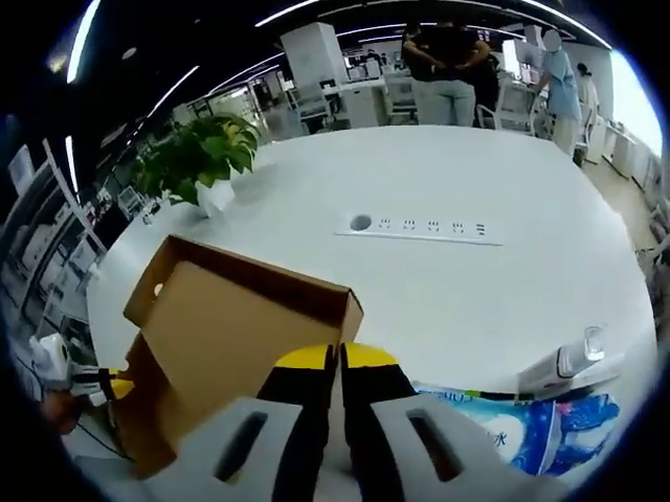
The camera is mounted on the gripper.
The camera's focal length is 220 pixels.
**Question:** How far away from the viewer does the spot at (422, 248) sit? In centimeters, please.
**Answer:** 31.3 cm

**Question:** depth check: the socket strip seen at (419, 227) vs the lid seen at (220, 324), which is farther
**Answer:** the socket strip

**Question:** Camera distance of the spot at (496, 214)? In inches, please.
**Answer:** 12.4 in

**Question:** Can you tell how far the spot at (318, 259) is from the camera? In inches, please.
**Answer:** 13.8 in

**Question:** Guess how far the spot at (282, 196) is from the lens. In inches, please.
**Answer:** 21.1 in

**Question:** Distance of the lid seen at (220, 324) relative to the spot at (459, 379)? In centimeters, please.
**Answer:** 25.4 cm

